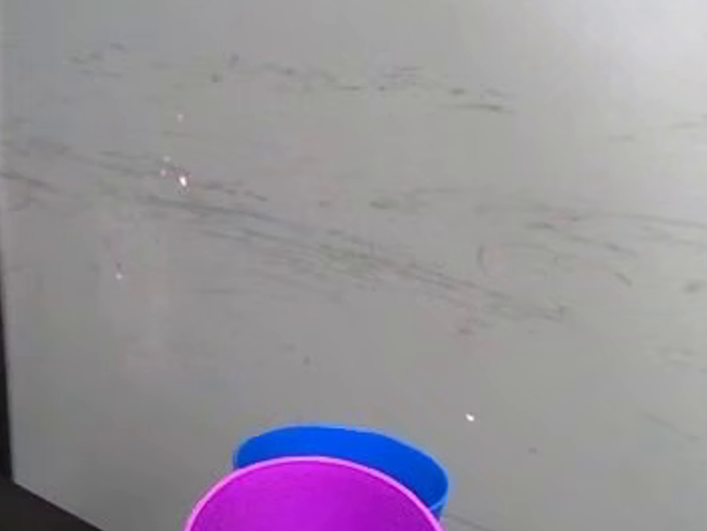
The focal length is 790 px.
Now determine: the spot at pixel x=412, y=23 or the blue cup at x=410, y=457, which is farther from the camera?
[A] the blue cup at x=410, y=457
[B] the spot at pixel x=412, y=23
B
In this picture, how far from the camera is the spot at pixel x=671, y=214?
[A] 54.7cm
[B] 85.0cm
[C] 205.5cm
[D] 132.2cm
A
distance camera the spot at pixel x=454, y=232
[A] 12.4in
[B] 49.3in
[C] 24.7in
C
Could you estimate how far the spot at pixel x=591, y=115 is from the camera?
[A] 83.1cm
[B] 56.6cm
B
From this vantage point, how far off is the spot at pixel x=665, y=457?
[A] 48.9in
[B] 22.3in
B
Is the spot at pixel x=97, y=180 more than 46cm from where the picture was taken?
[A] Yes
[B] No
A
